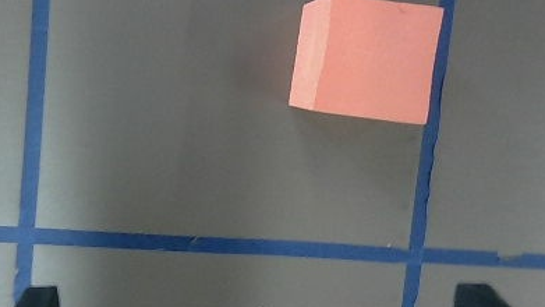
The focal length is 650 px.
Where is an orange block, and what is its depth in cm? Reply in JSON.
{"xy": [365, 55], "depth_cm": 33.2}
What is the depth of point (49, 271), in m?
0.391
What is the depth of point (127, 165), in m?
0.388
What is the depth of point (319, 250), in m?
0.403
